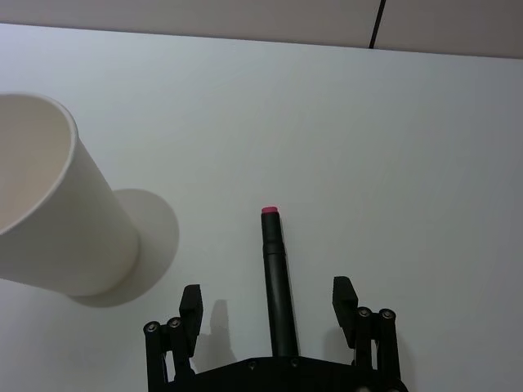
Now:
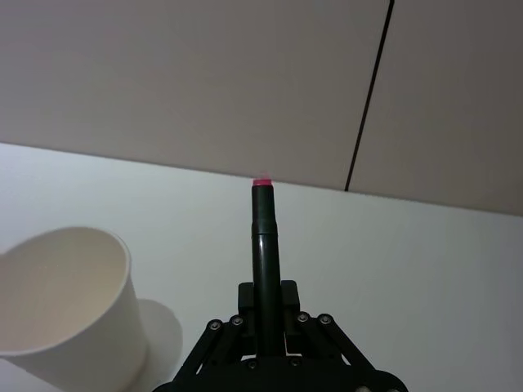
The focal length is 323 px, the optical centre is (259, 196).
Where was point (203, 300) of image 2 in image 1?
[201, 188]
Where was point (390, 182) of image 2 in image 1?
[433, 32]
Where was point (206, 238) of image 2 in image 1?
[201, 117]
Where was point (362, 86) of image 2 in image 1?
out of view
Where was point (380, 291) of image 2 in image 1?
[411, 170]
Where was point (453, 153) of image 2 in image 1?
out of view
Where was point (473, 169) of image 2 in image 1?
out of view
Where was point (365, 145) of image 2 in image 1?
out of view
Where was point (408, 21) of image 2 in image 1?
out of view
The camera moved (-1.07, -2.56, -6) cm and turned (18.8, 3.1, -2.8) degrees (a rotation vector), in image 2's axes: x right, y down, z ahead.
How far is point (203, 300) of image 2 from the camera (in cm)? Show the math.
Match in image 1: (201, 188)
Lens distortion: small
Without the rotation = (201, 188) rotated by (-18.8, -3.1, 2.8) degrees = (177, 294)
Parallax in x = 177 - 203 = -26 px
Pixels from centre = 177 - 259 = -82 px
Depth = (focal length * move right - pixels from centre * move ahead) / parallax = (323 * (-1.07) - (-82) * (-6)) / (-26) = (-345.61 - 492) / (-26) = -837.61 / (-26) = 32.2 cm
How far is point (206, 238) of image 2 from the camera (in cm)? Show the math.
Match in image 1: (201, 117)
Lens distortion: small
Without the rotation = (201, 117) rotated by (-18.8, -3.1, 2.8) degrees = (186, 221)
Parallax in x = 186 - 206 = -20 px
Pixels from centre = 186 - 259 = -73 px
Depth = (focal length * move right - pixels from centre * move ahead) / parallax = (323 * (-1.07) - (-73) * (-6)) / (-20) = (-345.61 - 438) / (-20) = -783.61 / (-20) = 39.2 cm
